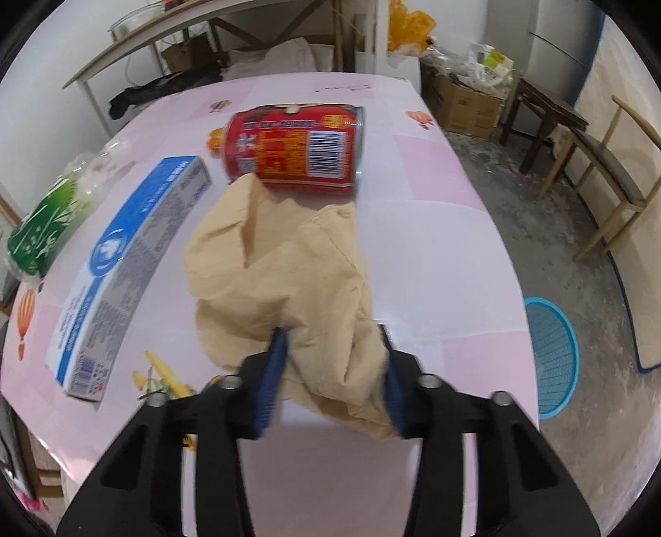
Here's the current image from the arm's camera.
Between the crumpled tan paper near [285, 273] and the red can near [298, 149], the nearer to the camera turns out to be the crumpled tan paper.
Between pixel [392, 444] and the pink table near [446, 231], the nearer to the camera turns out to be pixel [392, 444].
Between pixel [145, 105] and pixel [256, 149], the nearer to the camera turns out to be pixel [256, 149].
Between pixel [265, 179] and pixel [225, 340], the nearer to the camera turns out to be pixel [225, 340].
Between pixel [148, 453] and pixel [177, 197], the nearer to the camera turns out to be pixel [148, 453].
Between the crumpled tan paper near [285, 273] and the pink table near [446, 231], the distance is 0.119 meters.
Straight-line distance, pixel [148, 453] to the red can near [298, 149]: 0.154 meters.
